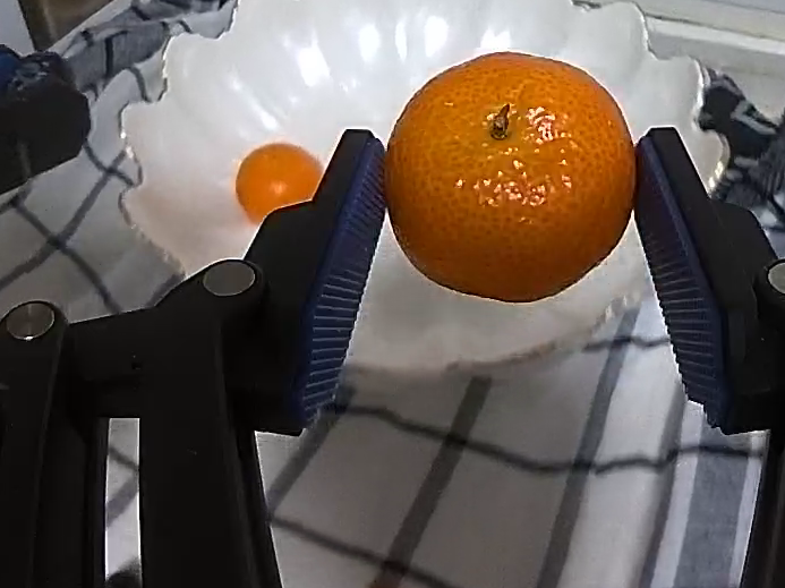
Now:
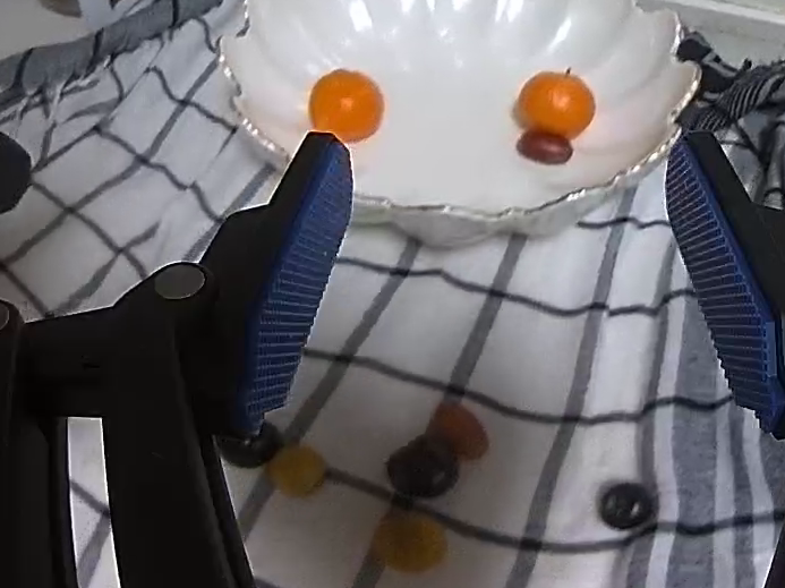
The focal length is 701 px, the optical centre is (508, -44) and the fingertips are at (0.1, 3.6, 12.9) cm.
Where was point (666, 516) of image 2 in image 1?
out of view
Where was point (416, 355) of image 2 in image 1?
[348, 517]
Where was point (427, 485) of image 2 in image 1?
out of view
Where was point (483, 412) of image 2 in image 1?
out of view
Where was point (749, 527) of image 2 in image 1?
out of view
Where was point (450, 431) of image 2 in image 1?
out of view
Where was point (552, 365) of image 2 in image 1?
[520, 537]
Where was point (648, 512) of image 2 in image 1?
out of view
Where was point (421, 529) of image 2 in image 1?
out of view
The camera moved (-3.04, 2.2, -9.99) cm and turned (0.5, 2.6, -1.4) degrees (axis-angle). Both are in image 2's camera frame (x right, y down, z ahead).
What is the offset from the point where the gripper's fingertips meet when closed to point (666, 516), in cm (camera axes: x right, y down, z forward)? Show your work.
Match in image 1: out of view, so can't triangulate
Depth by eye ≈ 20.3 cm
Right of the camera ≈ 6.2 cm
Down from the camera ≈ 21.8 cm
From the fingertips = (right, down, depth) - fingertips = (6.2, 21.8, 20.3) - (0.1, 3.6, 12.9) = (6.1, 18.2, 7.4) cm
Between the fingers? no
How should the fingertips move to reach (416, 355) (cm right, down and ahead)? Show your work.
Match in image 1: (348, 517)
Lens distortion: too large to triangulate
Depth by eye ≈ 29.0 cm
Right of the camera ≈ -4.4 cm
Down from the camera ≈ 18.8 cm
From the fingertips = (right, down, depth) - fingertips = (-4.4, 18.8, 29.0) - (0.1, 3.6, 12.9) = (-4.5, 15.2, 16.1) cm
Between the fingers? no
